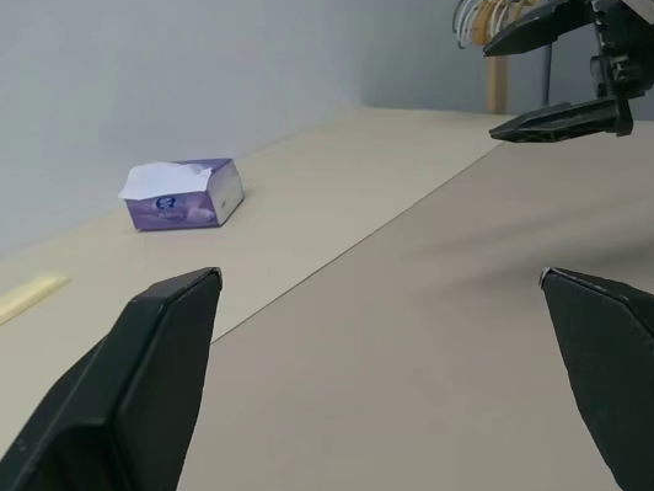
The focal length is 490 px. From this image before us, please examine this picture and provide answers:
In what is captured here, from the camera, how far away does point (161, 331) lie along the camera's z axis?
0.235 feet

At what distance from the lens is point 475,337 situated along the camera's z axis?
34.6 cm

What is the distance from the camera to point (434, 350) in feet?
1.11

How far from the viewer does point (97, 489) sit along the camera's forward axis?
0.204ft

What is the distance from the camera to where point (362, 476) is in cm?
25.2

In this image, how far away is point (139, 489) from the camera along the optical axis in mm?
65

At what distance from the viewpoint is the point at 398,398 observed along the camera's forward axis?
30.1cm

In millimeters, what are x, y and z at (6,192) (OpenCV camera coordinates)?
(-389, -64, 590)

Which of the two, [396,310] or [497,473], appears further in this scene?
[396,310]

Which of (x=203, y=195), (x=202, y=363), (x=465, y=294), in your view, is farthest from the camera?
(x=203, y=195)

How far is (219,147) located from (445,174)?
36.9cm

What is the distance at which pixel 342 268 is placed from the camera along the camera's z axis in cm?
46.0

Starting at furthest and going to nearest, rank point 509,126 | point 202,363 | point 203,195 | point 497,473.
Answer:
point 203,195, point 509,126, point 497,473, point 202,363

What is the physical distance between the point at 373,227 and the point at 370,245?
0.04 metres

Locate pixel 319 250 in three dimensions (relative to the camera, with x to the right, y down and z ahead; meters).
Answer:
(-0.008, 0.005, 0.501)

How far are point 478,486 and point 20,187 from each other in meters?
0.61

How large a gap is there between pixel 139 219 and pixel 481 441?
1.579 feet

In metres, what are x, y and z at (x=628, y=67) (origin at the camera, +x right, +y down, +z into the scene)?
(0.172, -0.102, 0.273)

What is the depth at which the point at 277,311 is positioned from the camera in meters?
0.41

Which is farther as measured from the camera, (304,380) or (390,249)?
(390,249)

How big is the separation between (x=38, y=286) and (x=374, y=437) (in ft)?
1.37

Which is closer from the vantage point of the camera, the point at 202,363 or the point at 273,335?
the point at 202,363
